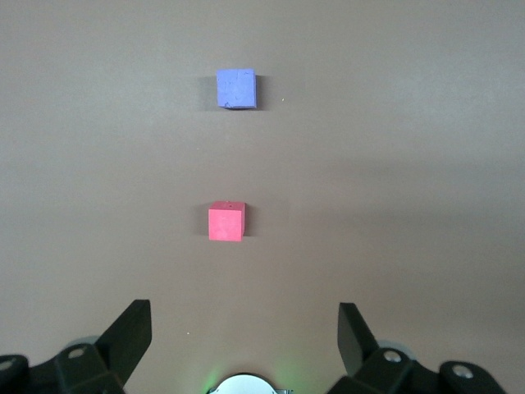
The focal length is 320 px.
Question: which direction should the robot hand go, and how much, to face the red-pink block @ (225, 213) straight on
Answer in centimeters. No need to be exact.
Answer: left: 6 centimetres and up: 0 centimetres

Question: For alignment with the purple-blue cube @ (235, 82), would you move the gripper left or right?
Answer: left

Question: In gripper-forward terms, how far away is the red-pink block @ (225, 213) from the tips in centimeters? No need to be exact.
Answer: approximately 41 centimetres

